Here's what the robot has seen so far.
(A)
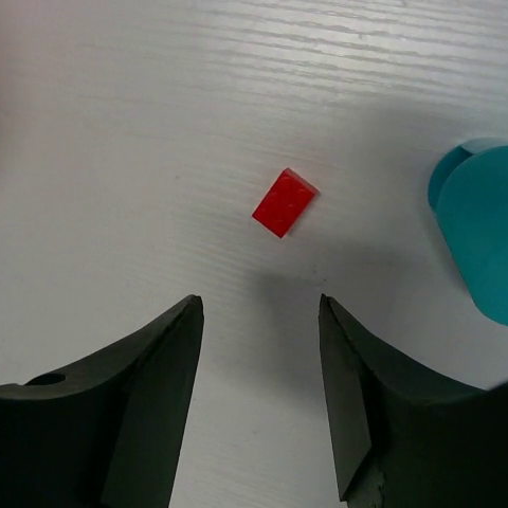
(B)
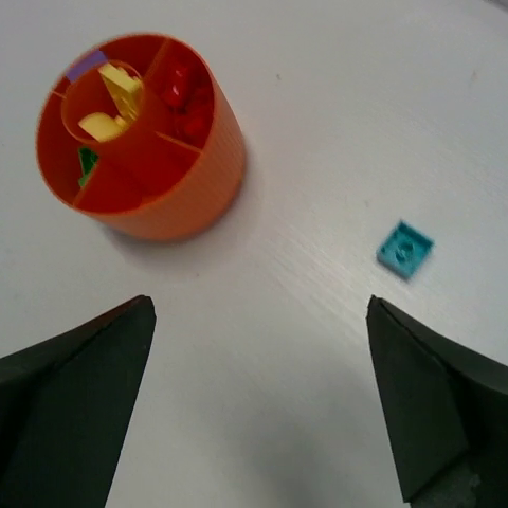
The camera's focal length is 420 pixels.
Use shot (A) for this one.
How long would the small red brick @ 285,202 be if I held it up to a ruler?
1.0 inches
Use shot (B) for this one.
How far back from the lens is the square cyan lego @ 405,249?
12.6 inches
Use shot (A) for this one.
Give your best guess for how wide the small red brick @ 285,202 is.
0.7 inches
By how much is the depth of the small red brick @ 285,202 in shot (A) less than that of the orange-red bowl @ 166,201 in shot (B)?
4.6 inches
